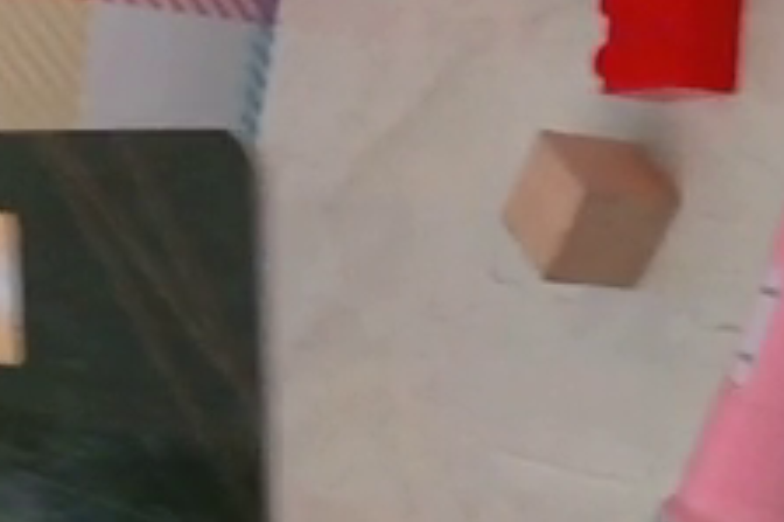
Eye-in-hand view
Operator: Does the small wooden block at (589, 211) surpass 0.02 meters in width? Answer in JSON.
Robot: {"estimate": true}
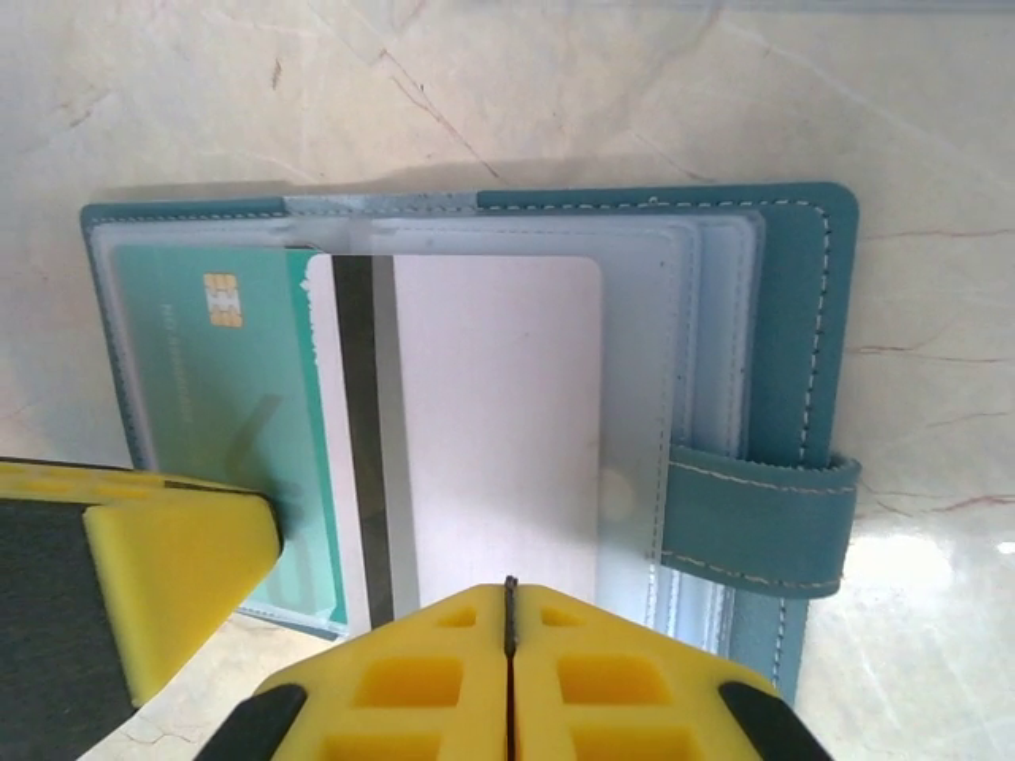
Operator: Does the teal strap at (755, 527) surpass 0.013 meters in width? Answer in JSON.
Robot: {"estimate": true}
